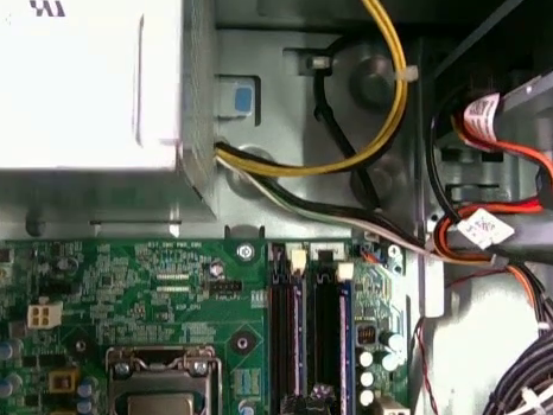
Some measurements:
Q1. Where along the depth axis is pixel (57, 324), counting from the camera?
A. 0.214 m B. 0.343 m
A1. A

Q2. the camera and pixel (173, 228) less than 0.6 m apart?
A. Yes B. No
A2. A

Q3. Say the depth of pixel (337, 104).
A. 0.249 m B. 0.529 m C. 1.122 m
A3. A

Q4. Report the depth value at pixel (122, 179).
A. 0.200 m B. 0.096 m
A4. B

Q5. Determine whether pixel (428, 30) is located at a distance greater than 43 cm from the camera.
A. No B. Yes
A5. A

